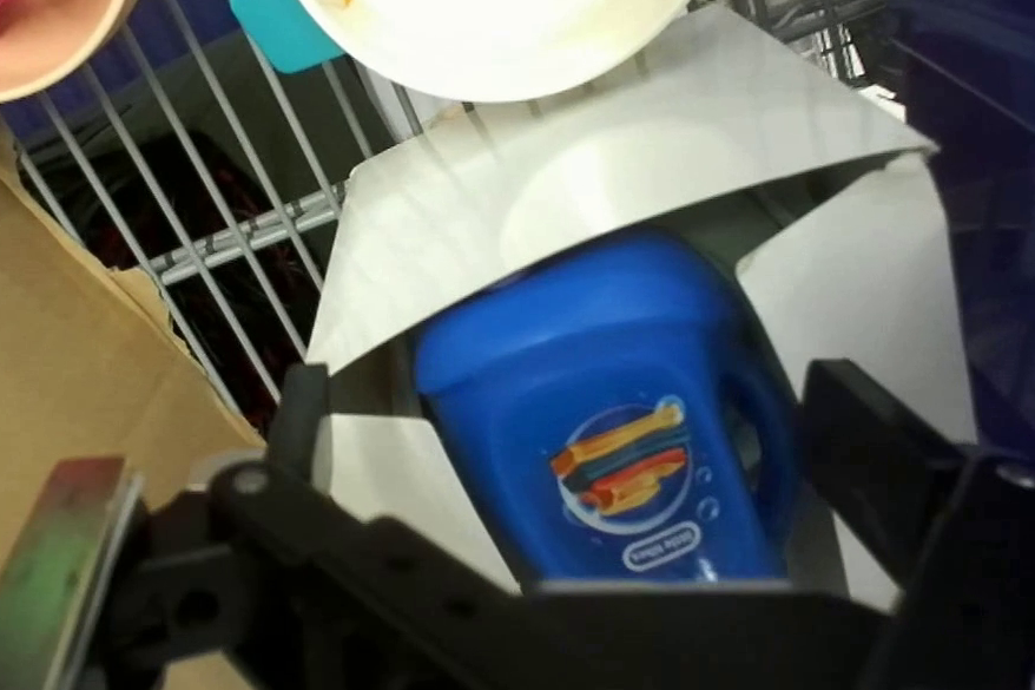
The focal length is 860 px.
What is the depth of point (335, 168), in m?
0.319
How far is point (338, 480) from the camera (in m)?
0.196
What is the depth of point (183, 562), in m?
0.110
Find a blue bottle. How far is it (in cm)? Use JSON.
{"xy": [586, 367], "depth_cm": 18.2}
